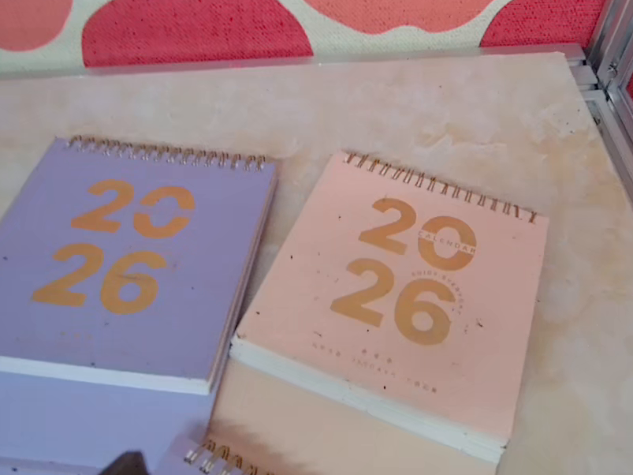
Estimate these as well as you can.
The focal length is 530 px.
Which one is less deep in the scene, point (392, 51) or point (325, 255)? point (325, 255)
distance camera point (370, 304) 0.297 metres
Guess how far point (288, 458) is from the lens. 0.273 metres
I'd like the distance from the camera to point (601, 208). 0.335 metres
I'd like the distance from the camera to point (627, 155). 0.357 metres
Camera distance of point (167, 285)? 0.311 metres
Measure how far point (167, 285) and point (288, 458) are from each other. 0.109 metres
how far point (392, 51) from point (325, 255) 0.214 metres
